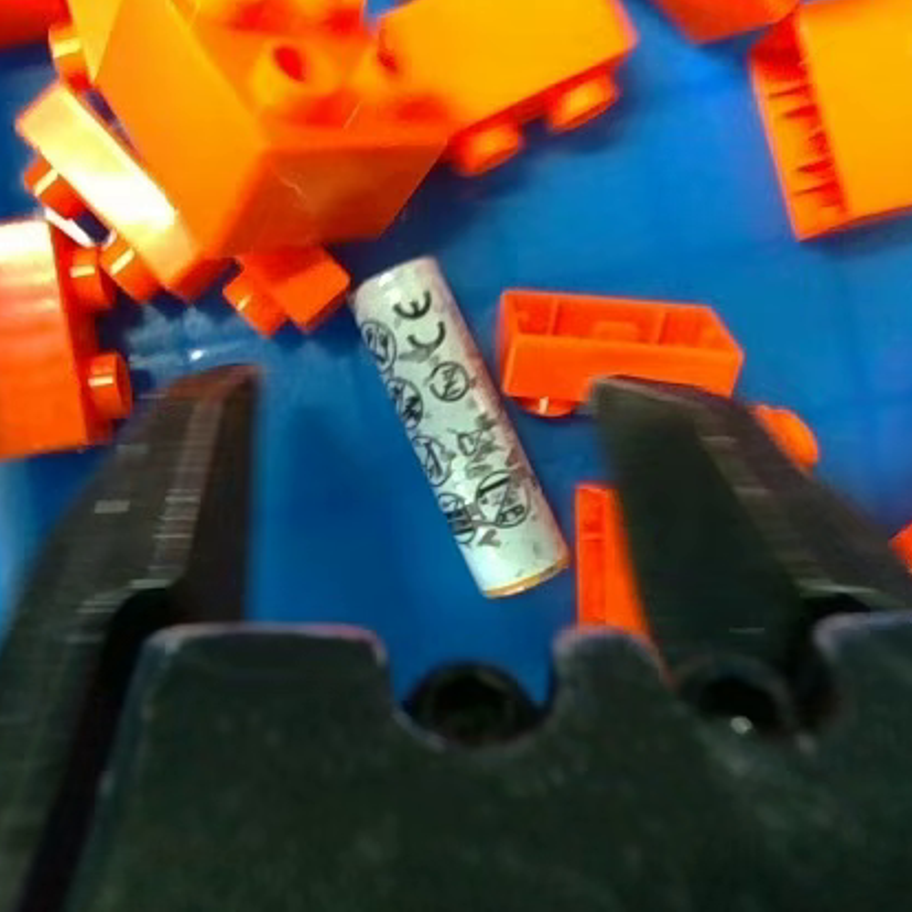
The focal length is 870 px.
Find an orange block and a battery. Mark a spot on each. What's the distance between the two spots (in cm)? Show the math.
Orange block: pixel (873, 139), depth ≈ 12.5 cm
Battery: pixel (417, 340), depth ≈ 12.4 cm
Gap in the image plane ≈ 7.3 cm
Depth gap = 12.5 - 12.4 = 0.1 cm
Total distance = √(gap in the image plane² + depth gap²) = √(7.3² + 0.1²) = 7.3 cm
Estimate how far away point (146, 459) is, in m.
0.084
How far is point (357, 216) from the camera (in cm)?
11.8
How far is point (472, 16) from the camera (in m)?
0.121
